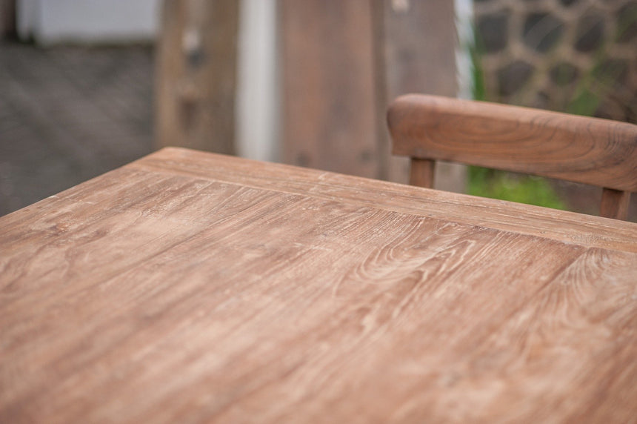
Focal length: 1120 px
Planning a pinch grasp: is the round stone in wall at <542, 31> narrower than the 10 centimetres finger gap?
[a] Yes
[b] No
[b] No
